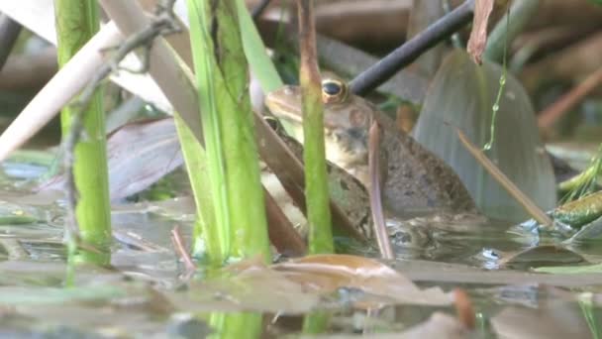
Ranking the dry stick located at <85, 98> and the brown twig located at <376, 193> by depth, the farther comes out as the brown twig.
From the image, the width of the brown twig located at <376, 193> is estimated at 0.3 centimeters.
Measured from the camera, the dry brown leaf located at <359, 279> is 50.3 centimeters away.
